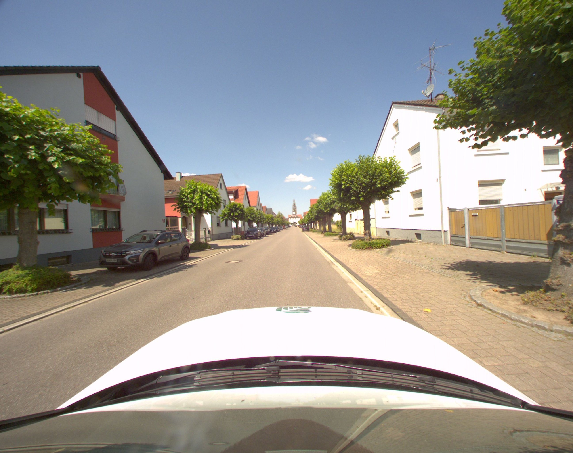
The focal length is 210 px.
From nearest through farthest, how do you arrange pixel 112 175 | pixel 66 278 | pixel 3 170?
pixel 3 170
pixel 66 278
pixel 112 175

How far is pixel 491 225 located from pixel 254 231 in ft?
79.5

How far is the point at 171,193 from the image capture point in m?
25.6

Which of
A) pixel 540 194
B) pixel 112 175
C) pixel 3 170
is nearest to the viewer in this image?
pixel 3 170

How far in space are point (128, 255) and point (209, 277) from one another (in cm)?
377

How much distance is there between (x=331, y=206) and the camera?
1760 centimetres

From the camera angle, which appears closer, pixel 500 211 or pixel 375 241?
pixel 500 211

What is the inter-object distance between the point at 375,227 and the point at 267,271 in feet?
51.0

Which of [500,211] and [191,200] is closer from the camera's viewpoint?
[500,211]

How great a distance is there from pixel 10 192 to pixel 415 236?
1713cm

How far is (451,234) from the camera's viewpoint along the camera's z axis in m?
10.3

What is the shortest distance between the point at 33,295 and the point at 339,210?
16530mm

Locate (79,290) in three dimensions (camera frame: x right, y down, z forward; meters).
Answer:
(-5.66, 1.72, 5.75)

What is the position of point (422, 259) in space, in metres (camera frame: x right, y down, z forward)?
(4.65, 1.20, 7.54)

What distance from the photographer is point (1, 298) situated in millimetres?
5143

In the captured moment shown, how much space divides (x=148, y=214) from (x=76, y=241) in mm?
5565

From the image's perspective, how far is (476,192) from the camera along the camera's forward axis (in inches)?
412

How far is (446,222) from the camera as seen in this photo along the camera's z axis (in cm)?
1050

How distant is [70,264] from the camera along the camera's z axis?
33.0 feet

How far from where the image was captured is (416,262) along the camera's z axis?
716 centimetres

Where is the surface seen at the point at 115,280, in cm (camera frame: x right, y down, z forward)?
(-556, 173, 681)

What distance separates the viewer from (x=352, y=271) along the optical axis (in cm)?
678

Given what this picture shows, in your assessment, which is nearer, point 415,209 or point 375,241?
point 375,241
